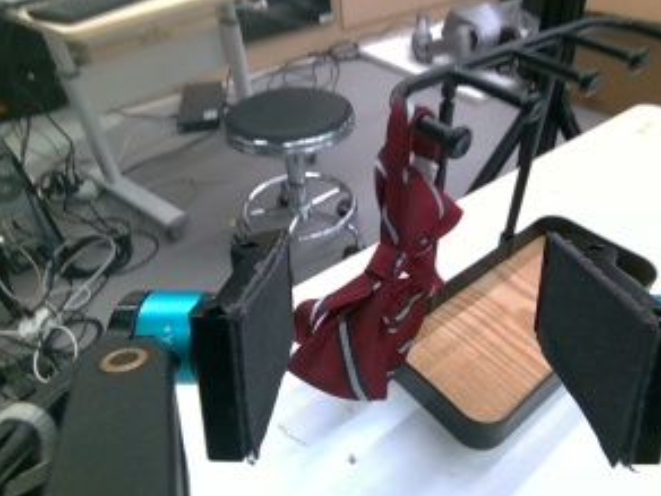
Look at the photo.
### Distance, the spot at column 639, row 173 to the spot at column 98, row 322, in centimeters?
127.3 cm

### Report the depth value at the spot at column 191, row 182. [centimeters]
182.6 cm

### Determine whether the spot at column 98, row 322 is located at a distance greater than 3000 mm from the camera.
no

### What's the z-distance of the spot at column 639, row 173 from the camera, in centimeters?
48.6 cm

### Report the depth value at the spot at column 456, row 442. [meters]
0.290 m

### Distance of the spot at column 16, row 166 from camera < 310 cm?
yes

